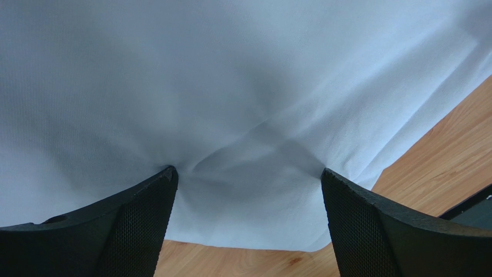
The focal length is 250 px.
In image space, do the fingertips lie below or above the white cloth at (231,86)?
below

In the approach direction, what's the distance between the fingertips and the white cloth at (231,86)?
17 millimetres

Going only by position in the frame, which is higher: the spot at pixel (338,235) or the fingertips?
the fingertips

